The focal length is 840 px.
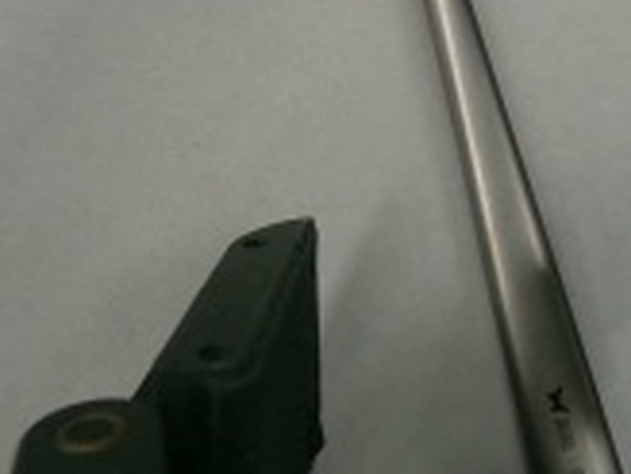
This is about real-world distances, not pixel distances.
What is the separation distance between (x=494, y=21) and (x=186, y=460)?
0.09 meters

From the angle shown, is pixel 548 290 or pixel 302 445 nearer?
pixel 302 445

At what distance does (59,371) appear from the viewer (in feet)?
0.41

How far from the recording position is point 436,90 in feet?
0.41

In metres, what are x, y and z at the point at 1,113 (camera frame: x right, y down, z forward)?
(-0.046, -0.018, 0.132)

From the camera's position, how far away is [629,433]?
4.62 inches

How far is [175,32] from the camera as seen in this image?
13.1 cm

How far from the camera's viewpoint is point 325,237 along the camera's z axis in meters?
0.12

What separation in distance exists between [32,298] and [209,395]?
0.218ft

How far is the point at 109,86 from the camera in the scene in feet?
0.43

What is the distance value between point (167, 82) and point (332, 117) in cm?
2.6

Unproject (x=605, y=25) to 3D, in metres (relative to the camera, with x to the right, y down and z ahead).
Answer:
(0.045, -0.033, 0.125)

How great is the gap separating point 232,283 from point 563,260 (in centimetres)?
5.7

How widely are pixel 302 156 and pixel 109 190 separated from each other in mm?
29

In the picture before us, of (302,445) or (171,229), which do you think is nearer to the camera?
(302,445)

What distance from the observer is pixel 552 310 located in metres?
0.12

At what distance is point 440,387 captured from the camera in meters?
0.12

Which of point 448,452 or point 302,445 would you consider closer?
point 302,445

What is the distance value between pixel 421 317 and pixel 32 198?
0.197 ft

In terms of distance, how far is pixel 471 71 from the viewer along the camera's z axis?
0.12m

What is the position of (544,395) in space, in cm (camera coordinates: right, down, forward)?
(3.3, 2.3, 11.7)
